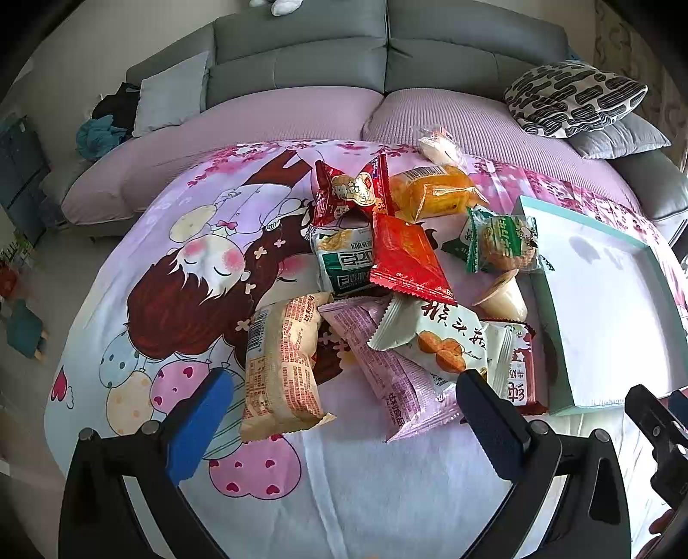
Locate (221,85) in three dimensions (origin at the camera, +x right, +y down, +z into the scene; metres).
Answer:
(-0.525, -0.911, 0.779)

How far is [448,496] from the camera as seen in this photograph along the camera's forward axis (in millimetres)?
123

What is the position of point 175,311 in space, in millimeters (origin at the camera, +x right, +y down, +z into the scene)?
(-157, 14, 212)

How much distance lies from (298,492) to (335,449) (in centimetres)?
3.9

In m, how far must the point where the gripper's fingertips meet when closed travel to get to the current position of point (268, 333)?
0.05

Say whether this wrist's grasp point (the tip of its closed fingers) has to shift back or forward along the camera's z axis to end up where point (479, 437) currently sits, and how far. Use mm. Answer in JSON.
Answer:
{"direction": "back", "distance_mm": 51}

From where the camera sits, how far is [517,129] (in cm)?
40.6

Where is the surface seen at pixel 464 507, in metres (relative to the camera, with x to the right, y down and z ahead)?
(0.078, 0.136, 0.115)

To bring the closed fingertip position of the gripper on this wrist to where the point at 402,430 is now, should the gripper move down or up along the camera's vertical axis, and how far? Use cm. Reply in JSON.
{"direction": "down", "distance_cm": 4.1}

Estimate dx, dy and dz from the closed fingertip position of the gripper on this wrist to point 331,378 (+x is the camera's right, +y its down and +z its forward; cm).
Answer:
(-0.8, 2.3, 4.7)

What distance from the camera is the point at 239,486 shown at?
0.13 metres

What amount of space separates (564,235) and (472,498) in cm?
30.7

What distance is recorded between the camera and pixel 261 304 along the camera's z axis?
218 millimetres

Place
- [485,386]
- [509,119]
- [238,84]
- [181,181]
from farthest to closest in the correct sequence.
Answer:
[238,84] > [509,119] > [181,181] > [485,386]

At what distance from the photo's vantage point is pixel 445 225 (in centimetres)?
25.7

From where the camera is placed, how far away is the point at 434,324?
14.4cm

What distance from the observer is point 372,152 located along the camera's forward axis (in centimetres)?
35.5

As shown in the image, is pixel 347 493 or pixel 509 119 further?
pixel 509 119

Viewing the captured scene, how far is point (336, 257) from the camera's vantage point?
0.671 feet

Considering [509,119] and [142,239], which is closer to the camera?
[142,239]

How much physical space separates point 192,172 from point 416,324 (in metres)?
0.44

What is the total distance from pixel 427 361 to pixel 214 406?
109 mm

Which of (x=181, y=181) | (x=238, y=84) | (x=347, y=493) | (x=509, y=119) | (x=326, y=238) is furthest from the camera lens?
(x=238, y=84)

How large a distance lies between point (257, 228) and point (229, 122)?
545 millimetres

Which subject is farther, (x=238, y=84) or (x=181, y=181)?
(x=238, y=84)

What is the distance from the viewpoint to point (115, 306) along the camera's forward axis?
0.22 meters

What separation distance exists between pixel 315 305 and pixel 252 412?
0.272ft
